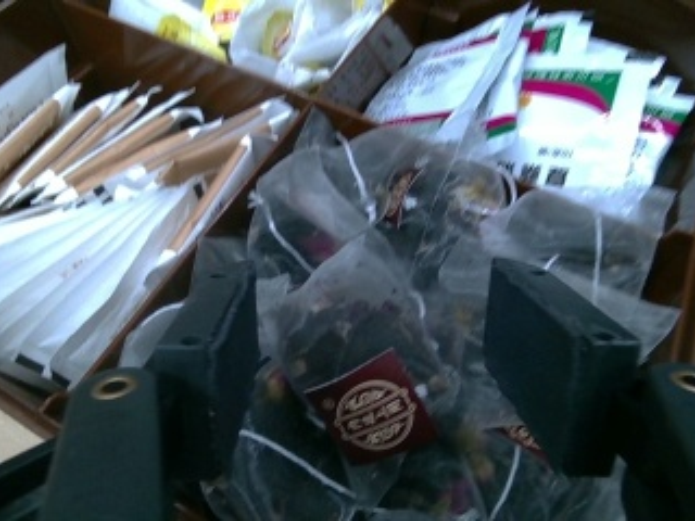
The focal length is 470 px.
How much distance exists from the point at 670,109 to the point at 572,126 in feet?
0.145

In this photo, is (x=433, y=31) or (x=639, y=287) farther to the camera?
(x=433, y=31)

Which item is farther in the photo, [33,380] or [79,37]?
[79,37]

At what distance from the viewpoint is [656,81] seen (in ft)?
0.655

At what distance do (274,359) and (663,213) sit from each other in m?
0.122

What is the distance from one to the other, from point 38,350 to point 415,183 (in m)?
0.117

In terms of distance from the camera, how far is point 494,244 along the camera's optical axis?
13.9 centimetres

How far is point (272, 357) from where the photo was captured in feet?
0.387

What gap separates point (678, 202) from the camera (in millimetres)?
154

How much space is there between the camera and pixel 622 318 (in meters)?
0.130

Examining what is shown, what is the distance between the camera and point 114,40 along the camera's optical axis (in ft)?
0.610

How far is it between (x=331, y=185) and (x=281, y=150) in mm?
23

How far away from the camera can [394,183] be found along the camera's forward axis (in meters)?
0.147

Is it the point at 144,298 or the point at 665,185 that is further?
the point at 665,185

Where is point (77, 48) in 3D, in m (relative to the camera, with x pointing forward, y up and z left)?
(0.194, 0.089, 0.114)

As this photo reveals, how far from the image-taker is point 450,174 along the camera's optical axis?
14.8cm

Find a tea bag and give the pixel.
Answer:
[350,326]

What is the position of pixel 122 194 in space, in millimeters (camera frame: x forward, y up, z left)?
(141, 20, 69)
